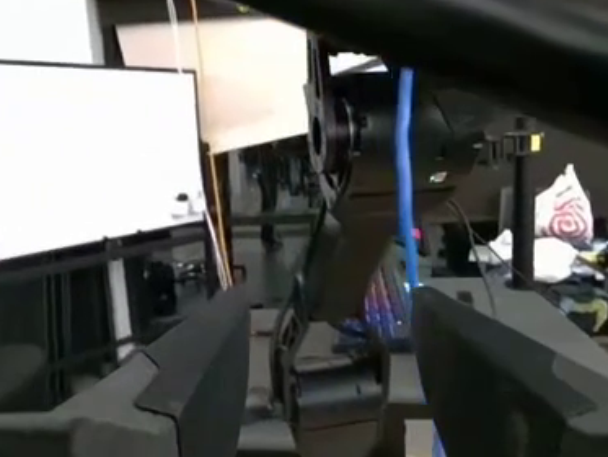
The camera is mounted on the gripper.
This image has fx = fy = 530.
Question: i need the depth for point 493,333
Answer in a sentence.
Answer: Its depth is about 0.08m.

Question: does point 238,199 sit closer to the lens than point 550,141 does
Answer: No.

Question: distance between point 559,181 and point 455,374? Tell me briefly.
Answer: 3.06m

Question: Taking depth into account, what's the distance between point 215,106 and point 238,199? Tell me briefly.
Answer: Somewhere around 0.67m.

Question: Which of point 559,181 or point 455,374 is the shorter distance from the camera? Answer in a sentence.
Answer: Point 455,374 is in front.

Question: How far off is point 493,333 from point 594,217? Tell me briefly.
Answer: 3.29m or so.

